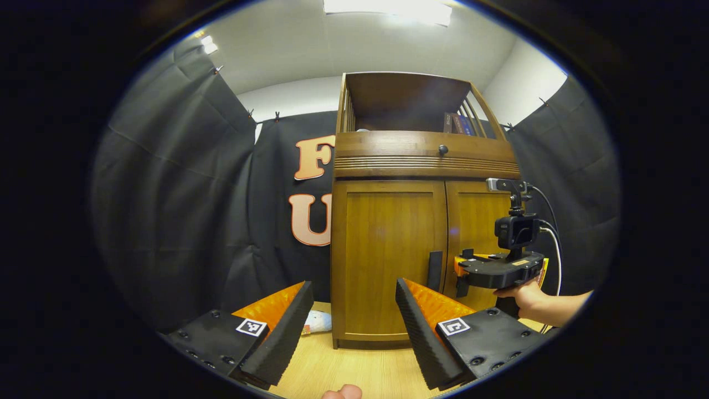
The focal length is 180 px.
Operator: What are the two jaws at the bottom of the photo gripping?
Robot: Nothing; they are open and empty.
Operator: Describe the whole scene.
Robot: A wooden piece of furniture with two doors, a drawer and an open shelf on top stands in a space hung with black curtains. Large letters are fixed to the curtain on the left, and a hand on the right holds a black device with a camera mounted on it. An open pair of black and orange gripper jaws is in the foreground.
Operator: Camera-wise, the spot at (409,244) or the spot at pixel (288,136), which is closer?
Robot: spot at (409,244)
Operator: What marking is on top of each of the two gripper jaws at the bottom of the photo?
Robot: Each jaw has a small square black-and-white marker on it.
